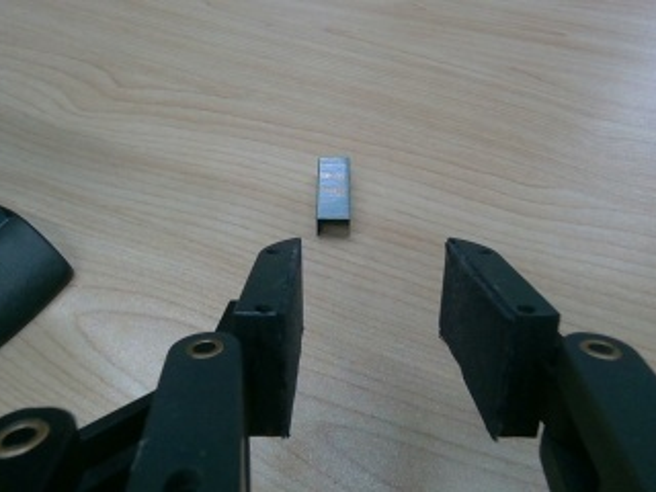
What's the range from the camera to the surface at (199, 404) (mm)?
57
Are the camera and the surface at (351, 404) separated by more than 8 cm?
yes
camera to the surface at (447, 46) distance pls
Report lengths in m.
0.27
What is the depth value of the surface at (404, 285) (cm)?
16
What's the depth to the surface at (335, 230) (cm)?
17
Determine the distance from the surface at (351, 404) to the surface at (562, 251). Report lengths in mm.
99
